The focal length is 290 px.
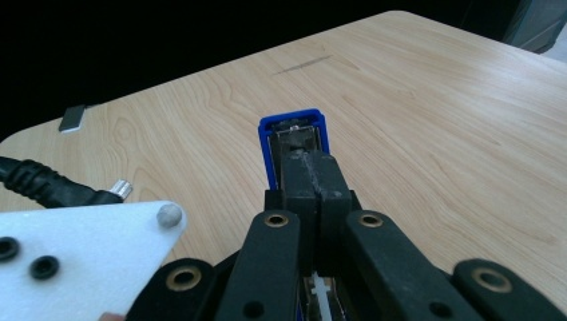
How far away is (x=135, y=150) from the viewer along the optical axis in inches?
11.33

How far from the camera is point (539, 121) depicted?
26.5 cm

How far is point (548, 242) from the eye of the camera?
18.4 centimetres

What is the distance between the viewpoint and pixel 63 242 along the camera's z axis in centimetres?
5.5

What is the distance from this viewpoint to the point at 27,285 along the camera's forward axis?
0.05 meters

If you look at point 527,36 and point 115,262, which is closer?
point 115,262

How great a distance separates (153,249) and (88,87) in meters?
0.58

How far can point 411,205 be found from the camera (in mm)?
214

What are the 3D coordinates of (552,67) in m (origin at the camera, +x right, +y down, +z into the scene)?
(0.305, -0.105, 0.325)

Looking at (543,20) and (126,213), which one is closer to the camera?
(126,213)

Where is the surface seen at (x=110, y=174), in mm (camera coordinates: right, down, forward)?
(-158, 12, 266)

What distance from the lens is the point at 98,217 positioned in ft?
0.20

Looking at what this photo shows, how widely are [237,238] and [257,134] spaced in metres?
0.12

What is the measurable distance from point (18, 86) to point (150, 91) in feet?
0.91

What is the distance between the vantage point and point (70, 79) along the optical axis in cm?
50.3

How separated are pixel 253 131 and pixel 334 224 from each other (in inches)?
8.75

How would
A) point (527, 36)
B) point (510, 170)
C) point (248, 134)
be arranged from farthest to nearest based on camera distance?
point (527, 36) → point (248, 134) → point (510, 170)
